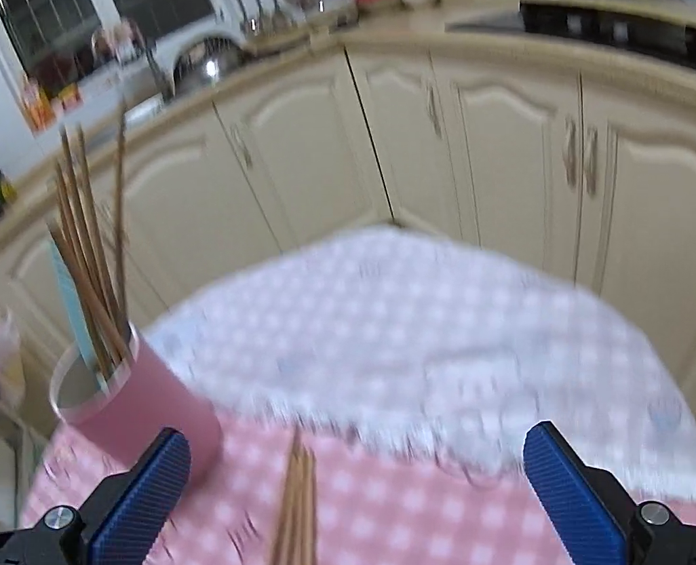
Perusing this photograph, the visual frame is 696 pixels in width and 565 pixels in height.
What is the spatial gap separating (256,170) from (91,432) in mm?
1109

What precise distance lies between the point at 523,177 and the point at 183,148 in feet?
2.912

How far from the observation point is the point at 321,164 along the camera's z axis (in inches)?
52.08

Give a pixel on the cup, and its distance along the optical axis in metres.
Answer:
(138, 395), 0.225 metres

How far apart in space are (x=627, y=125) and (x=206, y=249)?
116.4cm

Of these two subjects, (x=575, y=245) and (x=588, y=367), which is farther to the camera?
(x=575, y=245)

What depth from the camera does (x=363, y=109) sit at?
1.292 meters

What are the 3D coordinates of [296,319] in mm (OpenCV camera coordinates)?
(-45, 32, 366)

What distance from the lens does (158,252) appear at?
3.887 ft

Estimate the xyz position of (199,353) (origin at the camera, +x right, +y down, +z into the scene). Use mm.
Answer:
(-139, 64, 372)

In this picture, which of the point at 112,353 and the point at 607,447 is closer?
the point at 607,447

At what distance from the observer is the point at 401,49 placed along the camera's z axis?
0.928m

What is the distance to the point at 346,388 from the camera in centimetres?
29.4

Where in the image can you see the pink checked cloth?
(456, 557)

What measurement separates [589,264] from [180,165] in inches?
42.14

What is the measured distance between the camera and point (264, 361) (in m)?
0.339

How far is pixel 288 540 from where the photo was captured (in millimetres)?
219

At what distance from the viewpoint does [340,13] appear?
141.7 centimetres

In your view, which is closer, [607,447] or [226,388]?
[607,447]
